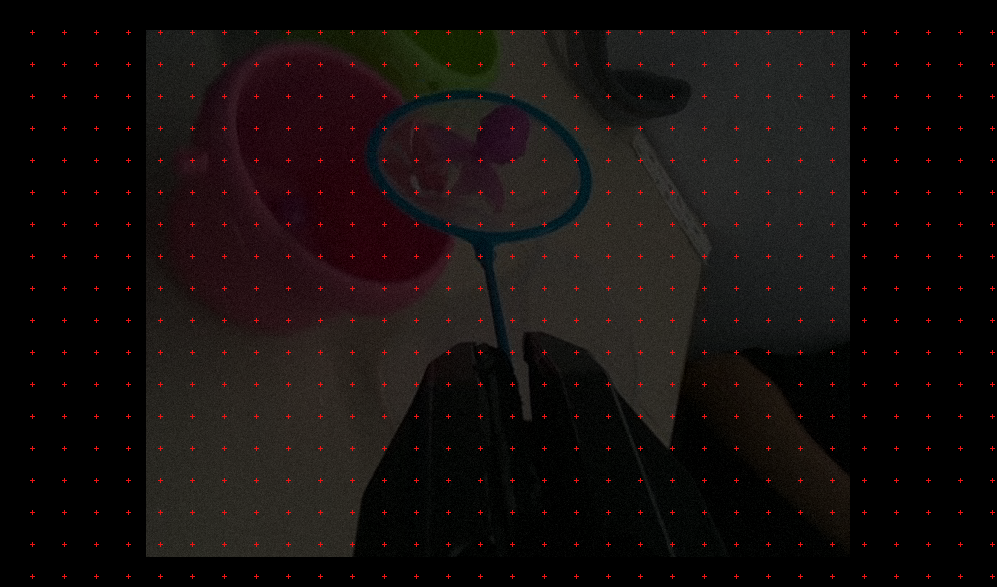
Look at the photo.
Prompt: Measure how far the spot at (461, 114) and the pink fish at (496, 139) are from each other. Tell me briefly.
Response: Approximately 1.6cm.

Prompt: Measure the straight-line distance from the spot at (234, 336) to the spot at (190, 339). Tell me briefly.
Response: That's roughly 2.1cm.

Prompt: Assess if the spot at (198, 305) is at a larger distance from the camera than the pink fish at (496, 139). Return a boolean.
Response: true

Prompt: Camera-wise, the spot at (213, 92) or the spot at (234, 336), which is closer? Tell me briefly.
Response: The spot at (213, 92) is the nearer one.

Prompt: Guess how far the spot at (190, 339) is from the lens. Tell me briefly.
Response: Roughly 25.8cm.

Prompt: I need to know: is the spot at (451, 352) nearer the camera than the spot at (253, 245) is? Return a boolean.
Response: true

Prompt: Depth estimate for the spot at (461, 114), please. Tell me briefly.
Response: I'd estimate 20.6cm.

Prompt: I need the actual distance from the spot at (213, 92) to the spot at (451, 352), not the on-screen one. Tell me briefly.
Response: I get 17.5cm.

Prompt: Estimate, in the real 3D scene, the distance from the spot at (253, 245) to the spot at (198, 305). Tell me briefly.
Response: Just about 7.4cm.

